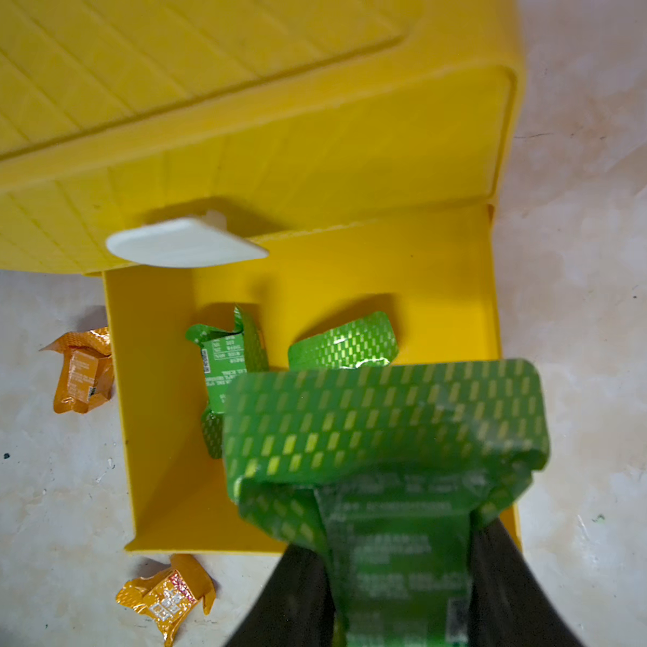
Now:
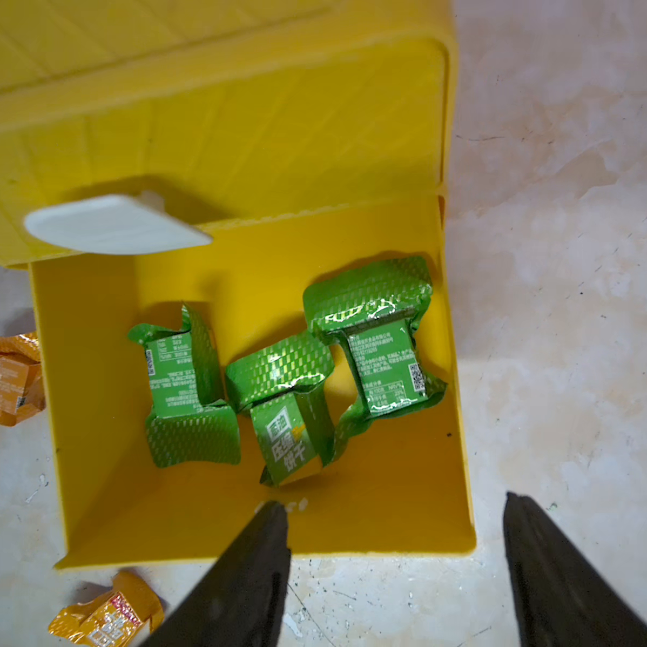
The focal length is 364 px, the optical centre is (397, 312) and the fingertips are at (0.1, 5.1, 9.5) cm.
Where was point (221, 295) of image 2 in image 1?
[270, 297]
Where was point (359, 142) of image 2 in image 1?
[415, 161]
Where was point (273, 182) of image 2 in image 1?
[331, 197]
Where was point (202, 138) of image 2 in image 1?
[269, 162]
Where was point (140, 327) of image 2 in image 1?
[195, 327]
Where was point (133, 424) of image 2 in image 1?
[190, 418]
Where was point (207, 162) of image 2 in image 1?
[268, 184]
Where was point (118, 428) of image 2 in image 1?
[177, 421]
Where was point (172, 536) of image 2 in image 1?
[225, 529]
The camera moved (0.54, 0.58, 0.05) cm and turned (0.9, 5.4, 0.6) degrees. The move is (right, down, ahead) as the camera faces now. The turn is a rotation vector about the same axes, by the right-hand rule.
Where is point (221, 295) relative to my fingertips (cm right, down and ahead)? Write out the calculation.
In image 1: (270, 297)
Lens distortion: small
Without the rotation = (270, 297) rotated by (-0.9, -5.4, -0.6) degrees = (230, 304)
Shift in x = 230 - 221 = 9 px, too small to triangulate
Depth by eye: about 21.1 cm
Right of the camera = (x - centre x) * depth / focal length = (221 - 397) * 21.1 / 364 = -10.2 cm
Down from the camera = (y - centre y) * depth / focal length = (295 - 312) * 21.1 / 364 = -1.0 cm
Offset = (right, down, depth) - fingertips = (-10.2, -1.0, 21.1) - (0.1, 5.1, 9.5) = (-10.3, -6.1, 11.6) cm
Between the fingers? no
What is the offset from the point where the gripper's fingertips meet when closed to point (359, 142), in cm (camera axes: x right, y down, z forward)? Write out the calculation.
In image 1: (415, 161)
Lens distortion: small
Without the rotation = (415, 161) rotated by (-0.9, -5.4, -0.6) degrees = (379, 168)
Shift in y = 168 - 142 = 26 px
Pixels from centre = 168 - 312 = -144 px
Depth = (focal length * move down - pixels from centre * move ahead) / shift = (364 * 0.58 - (-144) * 0.05) / 26 = (211.12 - (-7.2)) / 26 = 218.32 / 26 = 8.4 cm
Right of the camera: about -0.9 cm
Down from the camera: about -3.7 cm
Offset = (right, down, depth) - fingertips = (-0.9, -3.7, 8.4) - (0.1, 5.1, 9.5) = (-1.0, -8.8, -1.1) cm
Between the fingers? no
